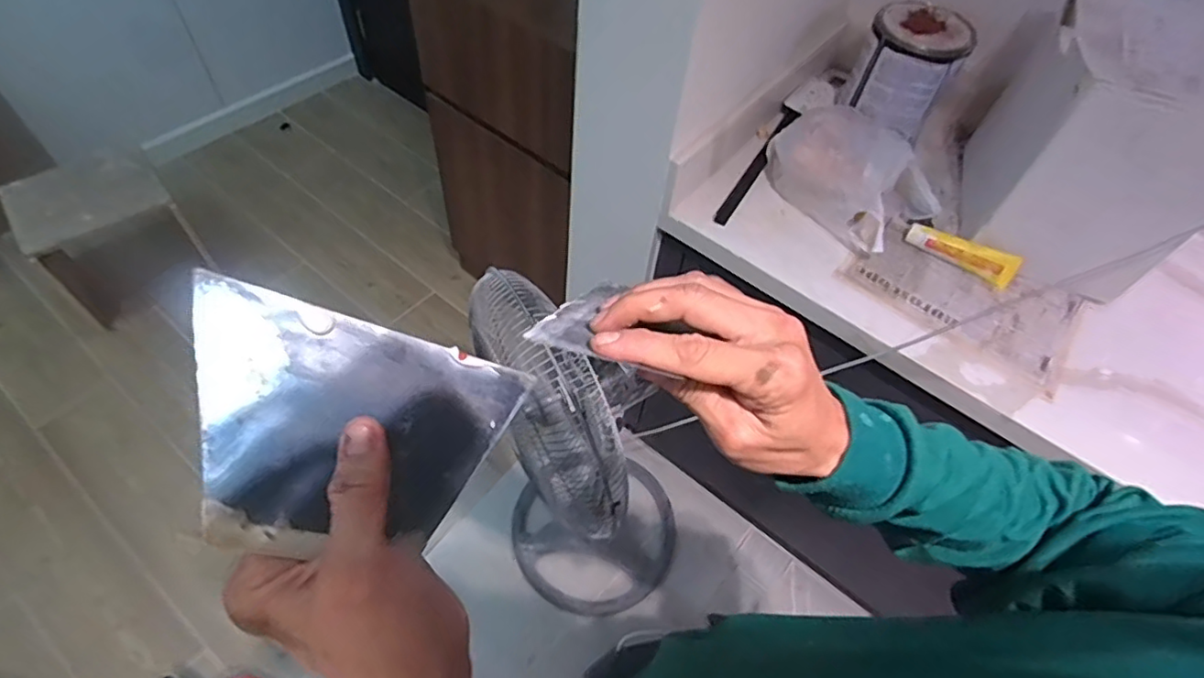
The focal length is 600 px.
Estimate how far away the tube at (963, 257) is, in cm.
93.6
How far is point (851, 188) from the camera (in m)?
0.941
